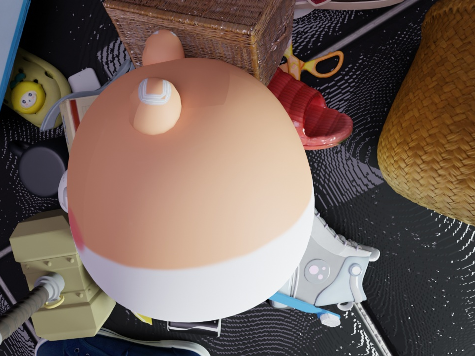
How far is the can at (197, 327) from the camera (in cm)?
70.8
